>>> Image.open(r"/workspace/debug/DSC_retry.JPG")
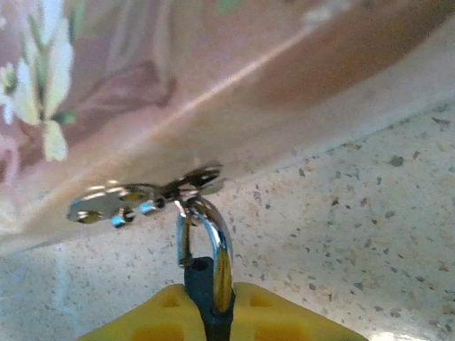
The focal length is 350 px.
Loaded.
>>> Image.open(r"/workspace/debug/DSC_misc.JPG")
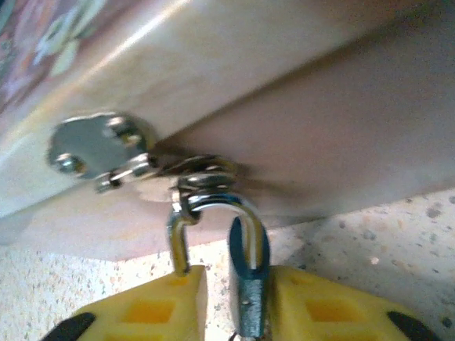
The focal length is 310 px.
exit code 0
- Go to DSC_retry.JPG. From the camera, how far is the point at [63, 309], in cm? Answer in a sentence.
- The distance from the camera to the point at [63, 309] is 24.1 centimetres.
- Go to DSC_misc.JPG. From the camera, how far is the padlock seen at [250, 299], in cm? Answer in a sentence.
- The scene depth at the padlock seen at [250, 299] is 7.8 centimetres.
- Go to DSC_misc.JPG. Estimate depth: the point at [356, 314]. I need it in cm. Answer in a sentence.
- Measured from the camera, the point at [356, 314] is 6.5 centimetres away.
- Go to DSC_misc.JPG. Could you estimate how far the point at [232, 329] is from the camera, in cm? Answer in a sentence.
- The point at [232, 329] is at a depth of 10.9 centimetres.
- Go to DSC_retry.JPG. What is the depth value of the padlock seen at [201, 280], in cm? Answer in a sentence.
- The range from the camera to the padlock seen at [201, 280] is 8.8 centimetres.
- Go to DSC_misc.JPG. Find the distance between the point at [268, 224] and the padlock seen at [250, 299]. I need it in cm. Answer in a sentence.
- Taking depth into account, the point at [268, 224] and the padlock seen at [250, 299] are 3.2 centimetres apart.
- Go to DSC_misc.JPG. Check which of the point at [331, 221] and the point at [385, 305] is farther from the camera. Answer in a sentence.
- Between the point at [331, 221] and the point at [385, 305], the object deeper in the scene is the point at [331, 221].
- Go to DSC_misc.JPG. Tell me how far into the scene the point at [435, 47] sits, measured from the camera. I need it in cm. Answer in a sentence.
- The scene depth at the point at [435, 47] is 4.0 centimetres.
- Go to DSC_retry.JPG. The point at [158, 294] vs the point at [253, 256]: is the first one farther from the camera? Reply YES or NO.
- NO
